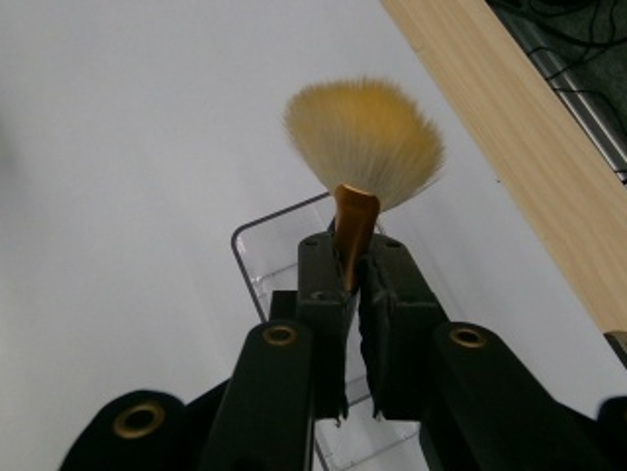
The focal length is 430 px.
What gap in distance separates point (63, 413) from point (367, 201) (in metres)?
0.246

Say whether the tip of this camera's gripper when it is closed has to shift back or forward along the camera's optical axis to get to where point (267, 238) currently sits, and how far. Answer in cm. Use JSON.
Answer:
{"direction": "forward", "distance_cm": 7.1}

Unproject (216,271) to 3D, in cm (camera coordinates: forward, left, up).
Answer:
(27.4, 6.3, -2.4)

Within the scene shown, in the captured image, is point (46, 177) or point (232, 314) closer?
point (232, 314)

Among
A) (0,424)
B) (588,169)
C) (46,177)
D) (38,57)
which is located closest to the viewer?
(0,424)

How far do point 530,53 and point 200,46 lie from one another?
1337 mm

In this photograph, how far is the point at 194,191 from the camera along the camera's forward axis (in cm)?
28.9

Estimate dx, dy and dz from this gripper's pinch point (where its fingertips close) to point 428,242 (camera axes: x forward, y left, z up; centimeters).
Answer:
(17.8, -7.1, 0.4)

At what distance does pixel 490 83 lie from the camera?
1.194 feet

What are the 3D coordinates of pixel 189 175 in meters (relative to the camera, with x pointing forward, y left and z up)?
(0.293, 0.086, 0.041)

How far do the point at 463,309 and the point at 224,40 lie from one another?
0.865ft

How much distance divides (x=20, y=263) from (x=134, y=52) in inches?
6.86

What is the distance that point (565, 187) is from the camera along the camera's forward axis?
341mm

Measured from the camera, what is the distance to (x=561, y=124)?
1.170 feet

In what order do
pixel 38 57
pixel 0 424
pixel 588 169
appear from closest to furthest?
pixel 0 424
pixel 38 57
pixel 588 169

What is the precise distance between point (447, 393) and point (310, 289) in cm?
3.1

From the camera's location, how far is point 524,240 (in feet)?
0.974

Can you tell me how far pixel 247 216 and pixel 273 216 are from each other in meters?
0.107

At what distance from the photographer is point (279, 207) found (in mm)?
288

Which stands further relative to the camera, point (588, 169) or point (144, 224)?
point (588, 169)

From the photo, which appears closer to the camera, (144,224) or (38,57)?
(144,224)

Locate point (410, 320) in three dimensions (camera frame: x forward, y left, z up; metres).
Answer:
(0.075, -0.017, -0.015)

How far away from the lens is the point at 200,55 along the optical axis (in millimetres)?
322

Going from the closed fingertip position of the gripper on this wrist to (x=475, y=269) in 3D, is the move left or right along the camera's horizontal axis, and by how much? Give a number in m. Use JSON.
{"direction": "right", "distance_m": 0.102}

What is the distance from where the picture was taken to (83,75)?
0.311m

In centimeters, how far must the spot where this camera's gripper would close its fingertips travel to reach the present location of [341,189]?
2.5

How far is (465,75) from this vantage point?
0.364 metres
